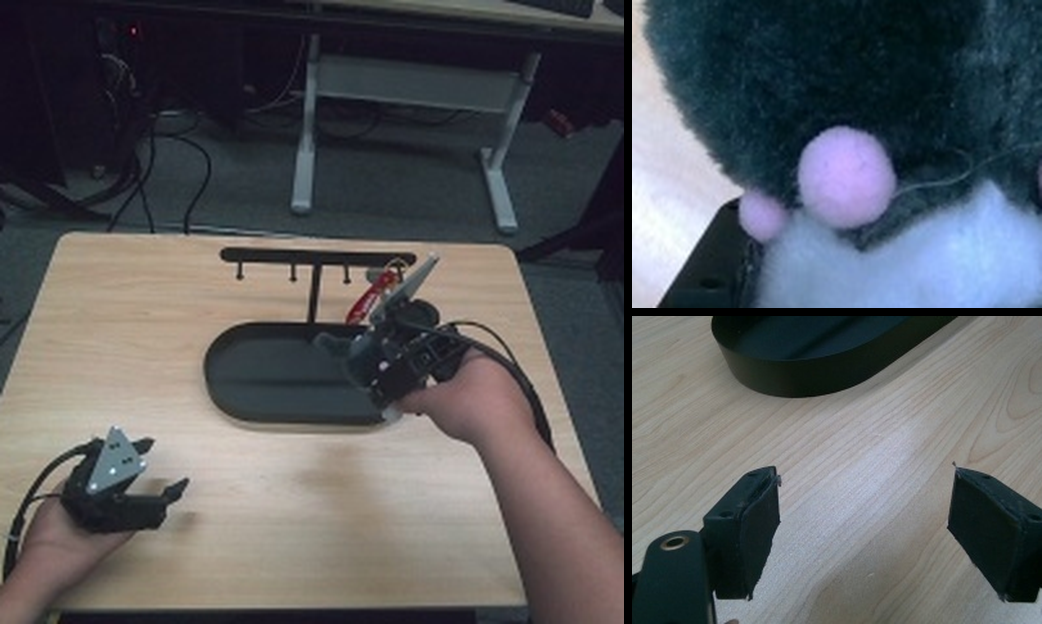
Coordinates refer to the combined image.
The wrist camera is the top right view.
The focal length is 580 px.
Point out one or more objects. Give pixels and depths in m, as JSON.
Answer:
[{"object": "grey-and-white plush toy", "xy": [919, 164], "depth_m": 0.067}]

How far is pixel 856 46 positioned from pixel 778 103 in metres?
0.011

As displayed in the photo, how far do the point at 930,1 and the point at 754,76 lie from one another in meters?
0.022

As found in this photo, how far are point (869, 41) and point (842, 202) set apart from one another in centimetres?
1.8

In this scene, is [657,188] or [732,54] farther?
[657,188]

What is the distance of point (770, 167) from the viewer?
0.237ft

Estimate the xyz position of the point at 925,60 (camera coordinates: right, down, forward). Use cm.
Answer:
(1.0, -1.0, 6.5)

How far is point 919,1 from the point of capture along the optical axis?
0.206ft

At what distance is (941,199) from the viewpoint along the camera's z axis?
0.067 m

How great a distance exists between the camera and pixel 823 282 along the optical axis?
71mm

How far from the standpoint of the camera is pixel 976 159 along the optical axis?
0.067 m

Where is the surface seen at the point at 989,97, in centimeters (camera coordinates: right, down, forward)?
(1.7, -0.6, 6.6)

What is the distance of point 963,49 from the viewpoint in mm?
64

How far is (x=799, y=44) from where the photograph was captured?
0.066 m

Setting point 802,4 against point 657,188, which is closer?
point 802,4

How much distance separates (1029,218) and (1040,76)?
0.054 ft

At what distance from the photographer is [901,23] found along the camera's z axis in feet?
0.208
